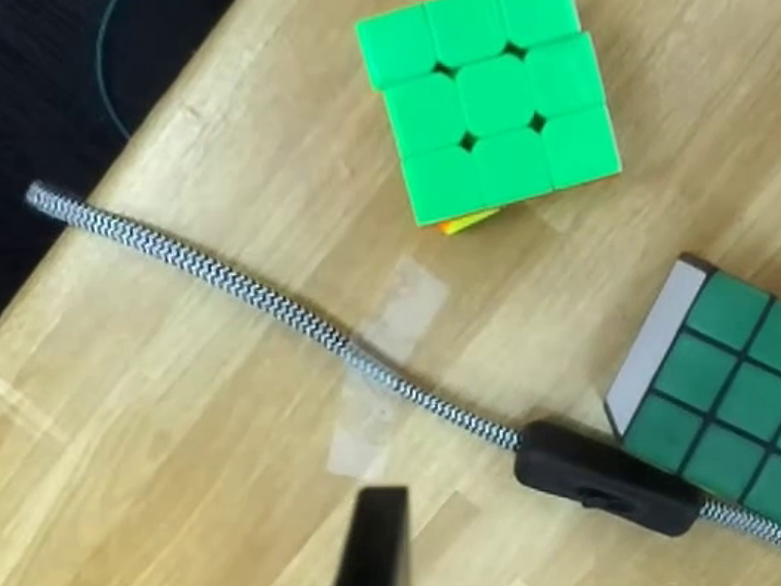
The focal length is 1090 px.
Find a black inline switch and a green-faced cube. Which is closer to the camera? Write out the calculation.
Black inline switch: pixel (573, 468), depth ≈ 33.0 cm
Green-faced cube: pixel (737, 401), depth ≈ 29.0 cm
Comparison: 29.0 < 33.0
Answer: green-faced cube
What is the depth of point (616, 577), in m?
0.359
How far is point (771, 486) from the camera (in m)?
0.295
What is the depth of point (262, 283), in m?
0.336
